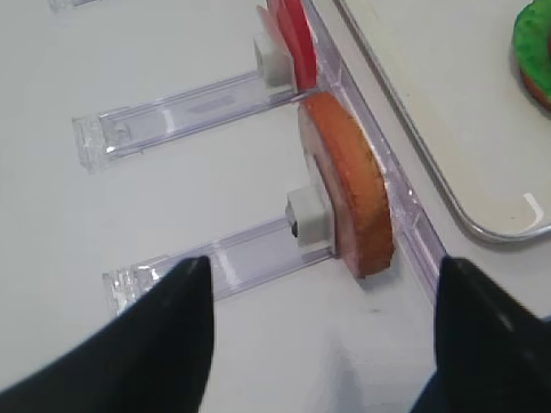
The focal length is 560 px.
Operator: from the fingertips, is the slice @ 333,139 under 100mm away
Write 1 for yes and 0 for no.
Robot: 0
